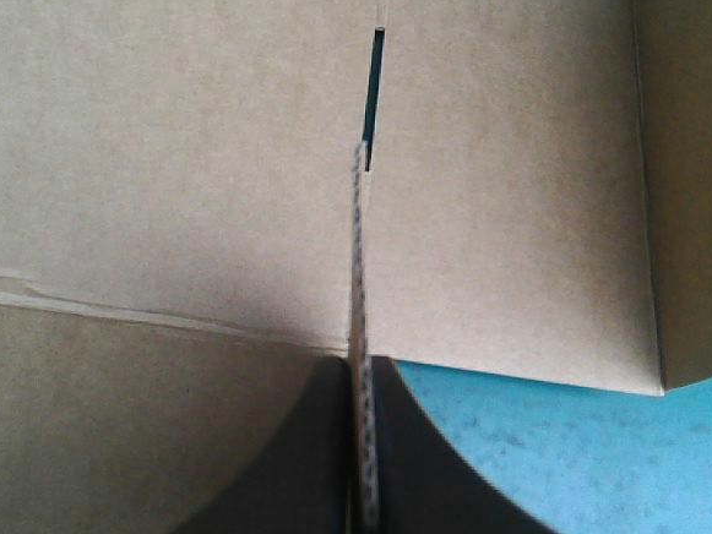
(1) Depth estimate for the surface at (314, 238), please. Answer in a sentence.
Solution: In camera coordinates, the surface at (314, 238) has a depth of 188 millimetres.
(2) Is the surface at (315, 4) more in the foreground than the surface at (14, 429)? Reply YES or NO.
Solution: NO
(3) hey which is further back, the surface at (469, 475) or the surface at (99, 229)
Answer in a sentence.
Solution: When the surface at (469, 475) and the surface at (99, 229) are compared by camera distance, the farther is the surface at (99, 229).
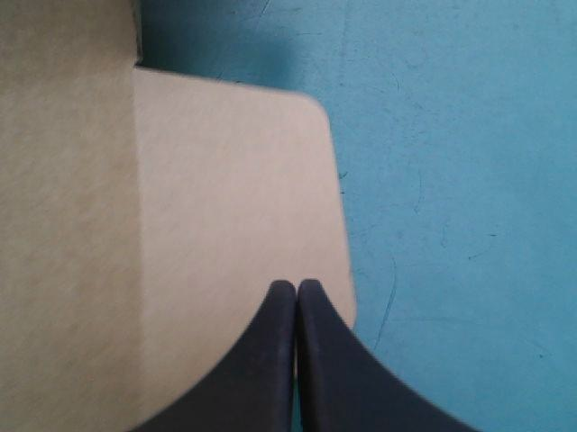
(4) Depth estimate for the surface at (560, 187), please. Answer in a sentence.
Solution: In camera coordinates, the surface at (560, 187) has a depth of 255 millimetres.
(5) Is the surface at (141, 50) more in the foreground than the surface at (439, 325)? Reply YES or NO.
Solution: NO
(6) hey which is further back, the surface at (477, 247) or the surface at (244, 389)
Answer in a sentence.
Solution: When the surface at (477, 247) and the surface at (244, 389) are compared by camera distance, the farther is the surface at (477, 247).
